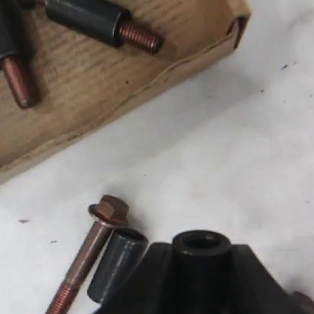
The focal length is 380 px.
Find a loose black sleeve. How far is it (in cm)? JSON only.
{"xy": [115, 266], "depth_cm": 17.5}
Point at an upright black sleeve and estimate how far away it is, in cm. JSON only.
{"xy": [200, 302], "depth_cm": 10.6}
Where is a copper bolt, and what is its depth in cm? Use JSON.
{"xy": [82, 266], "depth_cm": 18.1}
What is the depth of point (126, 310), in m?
0.078
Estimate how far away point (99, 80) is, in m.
0.185
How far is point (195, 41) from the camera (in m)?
0.180
